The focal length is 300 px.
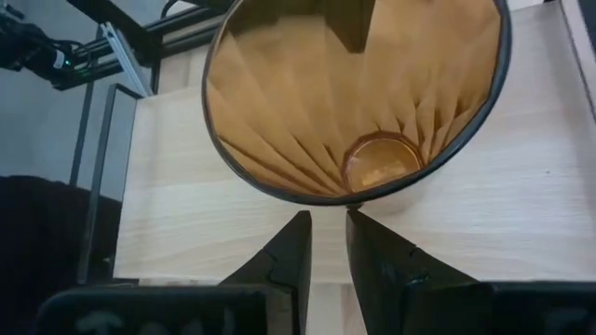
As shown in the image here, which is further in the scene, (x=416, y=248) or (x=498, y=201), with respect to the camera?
(x=498, y=201)

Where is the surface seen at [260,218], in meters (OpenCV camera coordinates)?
(-0.032, 0.042, 0.255)

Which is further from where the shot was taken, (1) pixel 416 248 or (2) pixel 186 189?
(2) pixel 186 189

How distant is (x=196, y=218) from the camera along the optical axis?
277 mm

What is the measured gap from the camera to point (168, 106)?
32.4cm

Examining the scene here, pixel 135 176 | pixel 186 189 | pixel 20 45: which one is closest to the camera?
pixel 186 189

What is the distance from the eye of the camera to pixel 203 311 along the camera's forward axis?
3.5cm

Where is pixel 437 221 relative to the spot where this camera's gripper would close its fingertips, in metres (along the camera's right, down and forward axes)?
(0.086, 0.018, 0.099)

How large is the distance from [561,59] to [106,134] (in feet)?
1.278

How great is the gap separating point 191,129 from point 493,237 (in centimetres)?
27.4

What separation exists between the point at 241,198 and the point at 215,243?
4.5cm

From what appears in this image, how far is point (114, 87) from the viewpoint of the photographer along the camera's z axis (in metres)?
0.316

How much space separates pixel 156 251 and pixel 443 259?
24.5 centimetres

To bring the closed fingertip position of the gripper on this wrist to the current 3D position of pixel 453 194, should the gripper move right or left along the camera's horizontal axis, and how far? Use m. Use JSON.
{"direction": "right", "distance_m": 0.098}

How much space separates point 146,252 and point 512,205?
30.4 cm

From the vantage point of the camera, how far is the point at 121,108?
1.060ft

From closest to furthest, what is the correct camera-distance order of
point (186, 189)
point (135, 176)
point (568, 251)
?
point (568, 251) → point (186, 189) → point (135, 176)

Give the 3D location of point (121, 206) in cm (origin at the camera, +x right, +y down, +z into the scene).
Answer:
(-18.5, 3.9, 31.4)

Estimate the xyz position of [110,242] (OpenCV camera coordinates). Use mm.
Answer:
(-189, 74, 300)

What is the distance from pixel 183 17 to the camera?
545 millimetres

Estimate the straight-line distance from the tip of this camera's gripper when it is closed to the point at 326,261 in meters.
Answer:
0.129

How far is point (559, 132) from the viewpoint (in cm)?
19.6

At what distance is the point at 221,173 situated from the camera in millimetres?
281

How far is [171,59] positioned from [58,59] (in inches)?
10.02

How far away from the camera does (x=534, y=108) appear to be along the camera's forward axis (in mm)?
204

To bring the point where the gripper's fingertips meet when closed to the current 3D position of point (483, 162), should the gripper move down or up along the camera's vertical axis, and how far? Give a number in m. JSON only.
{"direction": "up", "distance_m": 0.023}

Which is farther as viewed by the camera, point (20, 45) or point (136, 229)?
point (20, 45)
